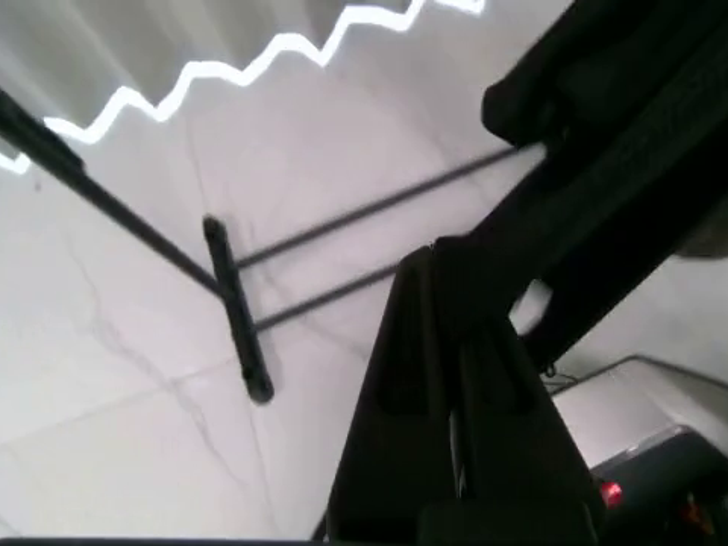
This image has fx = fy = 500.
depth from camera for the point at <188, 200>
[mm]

1094 mm from the camera.

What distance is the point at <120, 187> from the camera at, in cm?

The depth is 113.7 cm.

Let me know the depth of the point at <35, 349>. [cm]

About 101.1 cm from the camera.

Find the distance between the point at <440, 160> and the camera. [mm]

I'd estimate 1034 mm.

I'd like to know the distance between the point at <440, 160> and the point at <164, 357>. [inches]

I get 26.4 in.

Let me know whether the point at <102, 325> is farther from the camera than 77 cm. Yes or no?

Yes.

